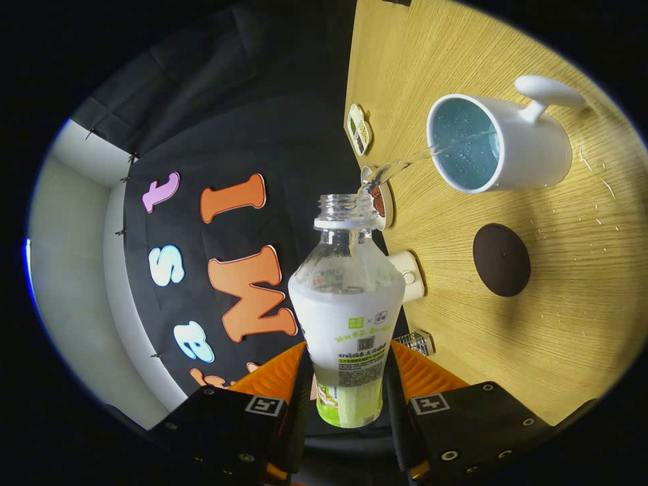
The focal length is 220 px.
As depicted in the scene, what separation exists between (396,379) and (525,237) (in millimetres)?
221

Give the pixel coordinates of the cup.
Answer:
(498, 142)

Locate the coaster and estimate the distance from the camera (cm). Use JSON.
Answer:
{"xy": [501, 260], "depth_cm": 21.2}

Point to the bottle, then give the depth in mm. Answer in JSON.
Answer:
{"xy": [346, 317], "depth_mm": 89}

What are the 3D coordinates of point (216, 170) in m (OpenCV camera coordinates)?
(-0.487, -0.371, 0.857)

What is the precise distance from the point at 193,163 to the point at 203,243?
48.2 centimetres

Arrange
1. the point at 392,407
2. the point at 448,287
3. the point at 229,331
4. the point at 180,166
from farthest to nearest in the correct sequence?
the point at 180,166, the point at 229,331, the point at 448,287, the point at 392,407

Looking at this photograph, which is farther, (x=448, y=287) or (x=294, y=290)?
(x=448, y=287)

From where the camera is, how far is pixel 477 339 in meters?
0.282

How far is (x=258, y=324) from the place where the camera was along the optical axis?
0.725 metres

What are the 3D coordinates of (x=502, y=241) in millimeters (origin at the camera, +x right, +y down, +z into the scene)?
(216, -5, 206)

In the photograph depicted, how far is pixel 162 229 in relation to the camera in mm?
850

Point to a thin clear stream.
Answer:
(413, 156)

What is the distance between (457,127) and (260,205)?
0.753 m

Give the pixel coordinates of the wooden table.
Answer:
(585,283)

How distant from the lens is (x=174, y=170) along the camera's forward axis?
0.893 m

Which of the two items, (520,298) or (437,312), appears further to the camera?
(437,312)

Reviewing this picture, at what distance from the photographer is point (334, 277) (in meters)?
0.094

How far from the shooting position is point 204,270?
2.580 feet

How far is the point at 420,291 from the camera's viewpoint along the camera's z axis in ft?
1.456

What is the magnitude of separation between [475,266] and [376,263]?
27.3cm

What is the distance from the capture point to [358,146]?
0.676 m
